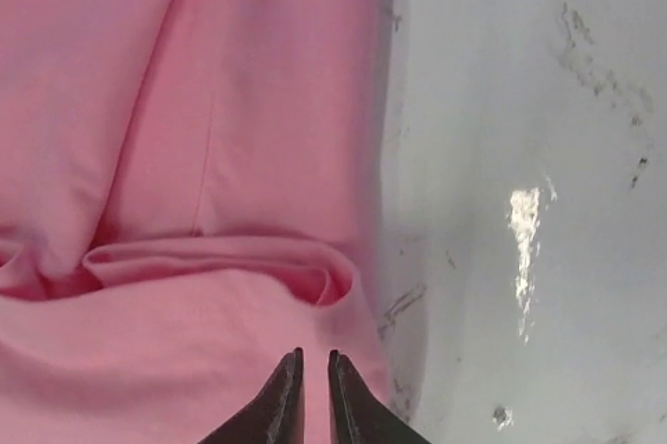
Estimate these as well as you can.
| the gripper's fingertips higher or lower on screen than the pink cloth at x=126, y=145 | lower |
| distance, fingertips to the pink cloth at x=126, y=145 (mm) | 106 |
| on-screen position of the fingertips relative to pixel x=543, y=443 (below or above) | above |
